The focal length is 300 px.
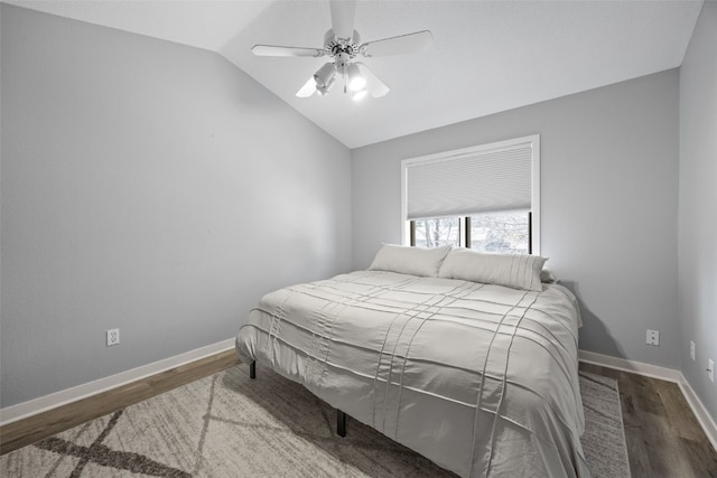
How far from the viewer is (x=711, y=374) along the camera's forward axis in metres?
1.59

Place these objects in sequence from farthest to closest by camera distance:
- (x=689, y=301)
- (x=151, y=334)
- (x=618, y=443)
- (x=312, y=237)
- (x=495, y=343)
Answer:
(x=312, y=237), (x=151, y=334), (x=689, y=301), (x=618, y=443), (x=495, y=343)

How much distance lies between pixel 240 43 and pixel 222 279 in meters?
2.08

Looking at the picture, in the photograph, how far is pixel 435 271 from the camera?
108 inches

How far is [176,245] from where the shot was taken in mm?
2461

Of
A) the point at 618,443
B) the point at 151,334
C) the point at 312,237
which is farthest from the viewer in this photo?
the point at 312,237

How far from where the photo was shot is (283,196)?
3.28 metres

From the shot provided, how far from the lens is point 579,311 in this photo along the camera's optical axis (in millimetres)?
2449

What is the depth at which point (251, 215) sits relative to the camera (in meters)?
2.98

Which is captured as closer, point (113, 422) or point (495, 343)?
point (495, 343)

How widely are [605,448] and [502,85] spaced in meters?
2.60

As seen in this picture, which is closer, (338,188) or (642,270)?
(642,270)

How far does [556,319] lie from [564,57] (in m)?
1.94

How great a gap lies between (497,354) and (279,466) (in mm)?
1128

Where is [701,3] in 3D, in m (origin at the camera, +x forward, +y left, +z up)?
(1.67, -1.93, 1.32)

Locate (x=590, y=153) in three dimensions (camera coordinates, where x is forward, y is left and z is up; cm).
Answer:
(246, -192, 70)

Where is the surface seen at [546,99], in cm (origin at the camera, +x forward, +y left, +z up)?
(264, -166, 124)

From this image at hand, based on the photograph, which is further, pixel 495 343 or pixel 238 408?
pixel 238 408

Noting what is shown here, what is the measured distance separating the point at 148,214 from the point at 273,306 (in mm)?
1272

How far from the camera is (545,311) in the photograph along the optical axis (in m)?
1.57

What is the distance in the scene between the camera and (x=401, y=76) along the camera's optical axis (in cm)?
265

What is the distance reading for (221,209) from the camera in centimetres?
274

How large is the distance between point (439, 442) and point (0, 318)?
2.47 metres
